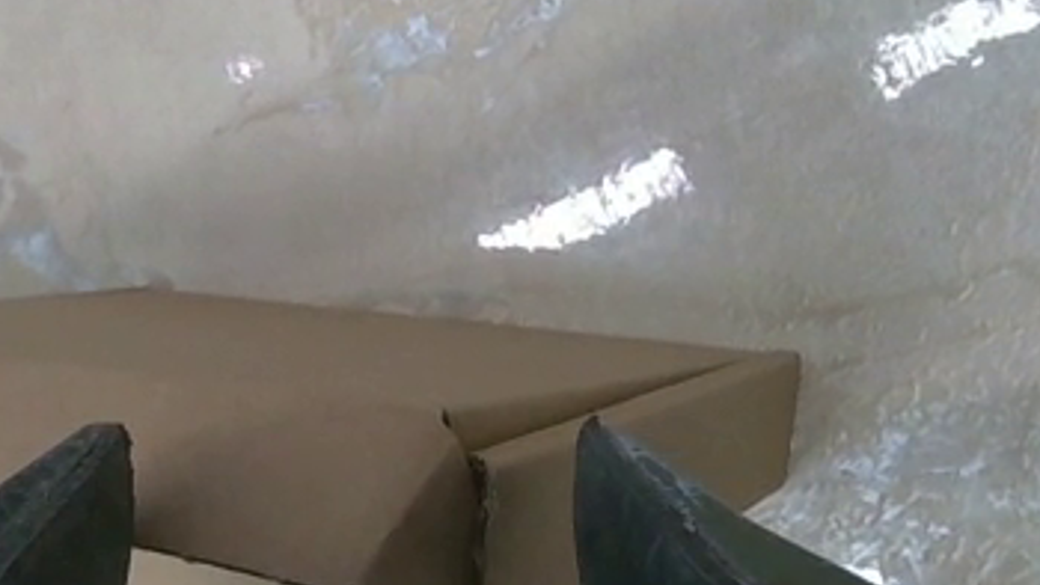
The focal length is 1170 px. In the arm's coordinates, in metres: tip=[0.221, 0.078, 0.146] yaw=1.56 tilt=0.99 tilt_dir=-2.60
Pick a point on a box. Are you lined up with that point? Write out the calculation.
Box: pixel (349, 470)
Spot straight below the gripper: (361, 446)
Gap right in the image ~ 0.001 m
Gap up in the image ~ -0.003 m
Image right, in the arm's axes = (cos(yaw), sin(yaw)) = (cos(1.56), sin(1.56)) = (0.011, 1.000)
Image up, in the arm's axes = (-sin(yaw), cos(yaw)) = (-1.000, 0.011)
Move = gap right * image right + gap up * image up = 0.001 * (0.011, 1.000) + (-0.003) * (-1.000, 0.011) = (0.003, 0.001) m
Goal = tip + move = (0.221, 0.078) + (0.003, 0.001) = (0.224, 0.079) m
Length of the move = sqrt(0.003**2 + 0.001**2) = 0.003 m
Lined up (within 0.02 m)? 0.003 < 0.02, so yes
